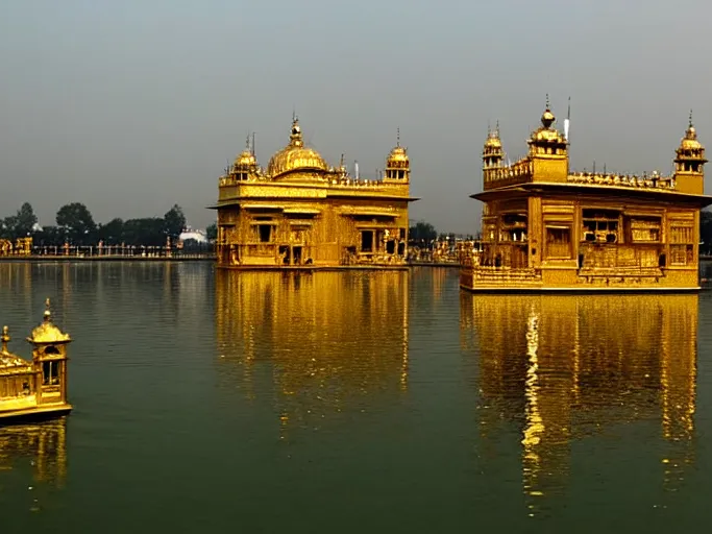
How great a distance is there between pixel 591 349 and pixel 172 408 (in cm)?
1140

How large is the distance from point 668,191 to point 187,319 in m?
26.8

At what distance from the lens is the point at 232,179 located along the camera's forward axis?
7637 cm

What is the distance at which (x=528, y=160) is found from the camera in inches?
1774

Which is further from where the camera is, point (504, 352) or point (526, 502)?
point (504, 352)

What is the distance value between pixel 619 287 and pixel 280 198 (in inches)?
1351

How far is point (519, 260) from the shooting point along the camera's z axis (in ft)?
152

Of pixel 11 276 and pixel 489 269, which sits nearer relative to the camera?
pixel 489 269

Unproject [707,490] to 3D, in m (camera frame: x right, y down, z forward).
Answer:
(4.05, 2.58, 11.25)

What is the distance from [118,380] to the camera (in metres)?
18.0

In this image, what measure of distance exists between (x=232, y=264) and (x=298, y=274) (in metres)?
11.7

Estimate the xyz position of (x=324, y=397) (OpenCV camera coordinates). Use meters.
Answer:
(-0.52, 2.19, 16.24)

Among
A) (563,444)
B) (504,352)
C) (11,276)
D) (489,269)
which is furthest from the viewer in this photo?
(11,276)

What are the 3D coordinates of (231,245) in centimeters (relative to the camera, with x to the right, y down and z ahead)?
(-940, -162, 7350)

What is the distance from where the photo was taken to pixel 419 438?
44.3 feet

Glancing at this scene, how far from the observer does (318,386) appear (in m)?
17.3

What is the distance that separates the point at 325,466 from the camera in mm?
11918

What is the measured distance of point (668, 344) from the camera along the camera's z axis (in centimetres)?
2470

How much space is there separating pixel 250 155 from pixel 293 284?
28.9m

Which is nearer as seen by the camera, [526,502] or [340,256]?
[526,502]

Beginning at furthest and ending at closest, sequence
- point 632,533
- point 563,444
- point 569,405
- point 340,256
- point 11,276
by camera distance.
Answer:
point 340,256 → point 11,276 → point 569,405 → point 563,444 → point 632,533

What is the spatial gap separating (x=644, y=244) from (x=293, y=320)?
23.5 meters

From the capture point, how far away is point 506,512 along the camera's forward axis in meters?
10.3
